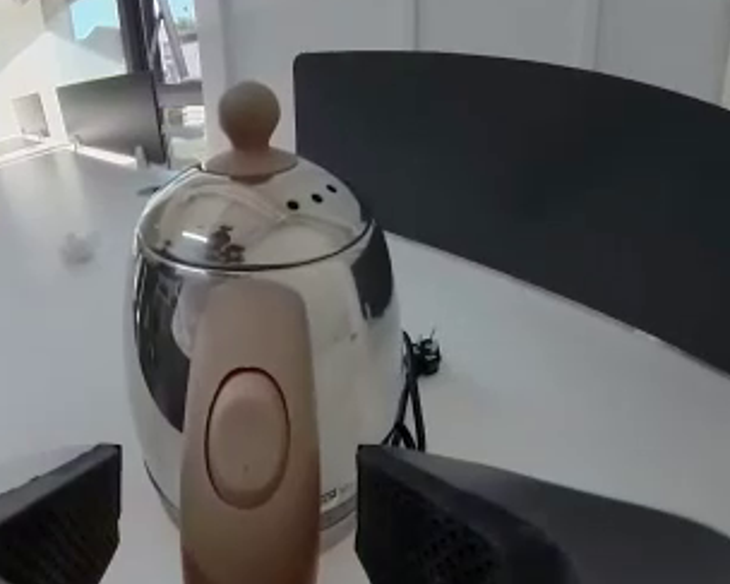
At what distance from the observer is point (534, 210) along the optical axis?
424mm

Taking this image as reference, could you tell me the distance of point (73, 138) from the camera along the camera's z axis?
1.009 meters

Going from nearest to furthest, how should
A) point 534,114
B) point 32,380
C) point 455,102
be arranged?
point 32,380
point 534,114
point 455,102

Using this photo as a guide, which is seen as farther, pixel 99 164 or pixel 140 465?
pixel 99 164

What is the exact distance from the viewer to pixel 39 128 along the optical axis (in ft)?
4.030

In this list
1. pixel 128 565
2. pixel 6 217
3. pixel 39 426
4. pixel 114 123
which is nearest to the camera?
pixel 128 565

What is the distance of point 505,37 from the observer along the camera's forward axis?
551mm

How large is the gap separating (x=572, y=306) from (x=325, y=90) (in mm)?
426

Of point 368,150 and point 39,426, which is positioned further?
point 368,150

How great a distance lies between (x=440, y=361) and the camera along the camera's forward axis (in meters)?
0.358

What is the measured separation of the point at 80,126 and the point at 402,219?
1.205 meters

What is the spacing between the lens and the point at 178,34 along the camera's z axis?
1.192 metres

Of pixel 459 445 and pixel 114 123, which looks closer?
pixel 459 445

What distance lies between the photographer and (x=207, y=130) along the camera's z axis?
2.860 ft

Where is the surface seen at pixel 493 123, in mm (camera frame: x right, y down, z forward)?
(150, -181, 398)

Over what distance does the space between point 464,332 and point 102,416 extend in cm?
35.7

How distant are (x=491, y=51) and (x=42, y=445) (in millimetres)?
806

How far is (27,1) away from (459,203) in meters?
2.882

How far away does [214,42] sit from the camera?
0.732 m

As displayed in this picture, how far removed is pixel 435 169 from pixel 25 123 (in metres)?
2.310

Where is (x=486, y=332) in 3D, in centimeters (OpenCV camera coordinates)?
(12.9, 4.3, 40.1)

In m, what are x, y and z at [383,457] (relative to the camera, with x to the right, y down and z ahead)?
(0.006, 0.041, 0.091)

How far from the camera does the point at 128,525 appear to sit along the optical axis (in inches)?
7.19
